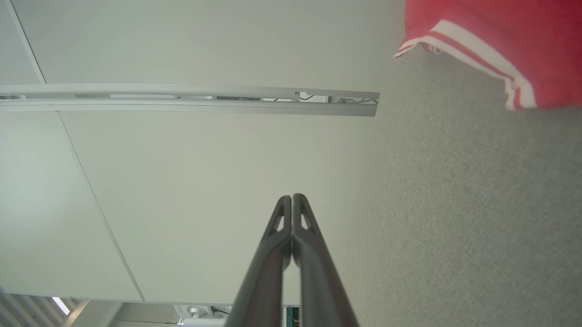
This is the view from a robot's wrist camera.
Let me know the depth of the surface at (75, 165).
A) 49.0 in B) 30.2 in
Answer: B
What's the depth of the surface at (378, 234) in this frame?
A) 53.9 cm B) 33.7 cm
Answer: B
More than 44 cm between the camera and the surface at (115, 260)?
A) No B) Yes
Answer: B
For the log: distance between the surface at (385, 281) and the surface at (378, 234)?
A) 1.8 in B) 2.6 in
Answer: B
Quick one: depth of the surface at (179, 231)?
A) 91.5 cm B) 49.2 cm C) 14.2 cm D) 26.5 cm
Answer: A
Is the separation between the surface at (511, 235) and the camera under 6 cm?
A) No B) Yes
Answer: A
